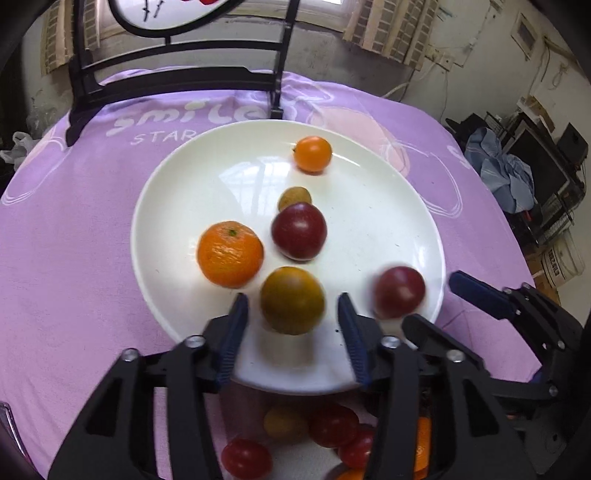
What is the depth value of point [312, 278]?
130 mm
the depth at point [283, 218]?
148 mm
Which of point [187, 295] and point [184, 122] is at the greater distance from the camera?
point [184, 122]
Which would the camera see as farther away: point [389, 195] or point [208, 273]?
point [389, 195]
How far from the camera would you say point [371, 147] is?
283 mm
Length of the straight line joining point [208, 273] and point [389, 195]?
195 mm
